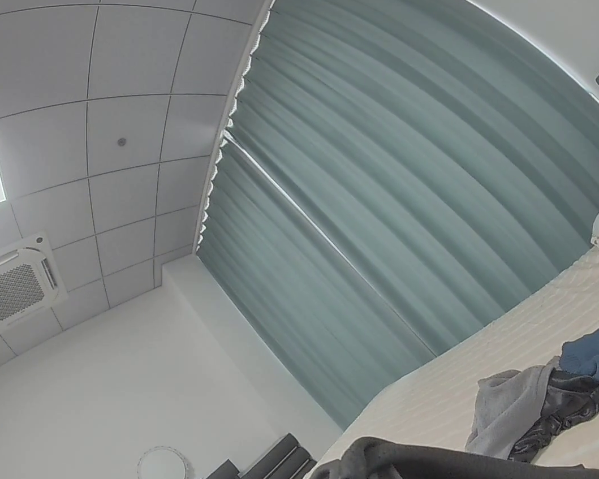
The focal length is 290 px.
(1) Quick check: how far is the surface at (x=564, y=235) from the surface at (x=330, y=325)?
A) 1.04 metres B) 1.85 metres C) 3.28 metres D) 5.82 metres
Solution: B)
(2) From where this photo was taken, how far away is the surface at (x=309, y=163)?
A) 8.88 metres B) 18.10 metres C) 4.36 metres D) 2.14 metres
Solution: D)
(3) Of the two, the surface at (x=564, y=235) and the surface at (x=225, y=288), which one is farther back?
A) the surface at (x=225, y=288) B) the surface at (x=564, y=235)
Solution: A)
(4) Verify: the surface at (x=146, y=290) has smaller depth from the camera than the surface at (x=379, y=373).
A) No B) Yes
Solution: A)
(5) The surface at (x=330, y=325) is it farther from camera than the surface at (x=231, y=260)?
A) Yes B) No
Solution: B)
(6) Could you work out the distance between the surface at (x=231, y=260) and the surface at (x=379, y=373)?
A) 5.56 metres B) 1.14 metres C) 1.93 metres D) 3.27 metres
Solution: C)
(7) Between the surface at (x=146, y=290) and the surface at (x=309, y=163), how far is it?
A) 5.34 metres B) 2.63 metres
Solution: B)
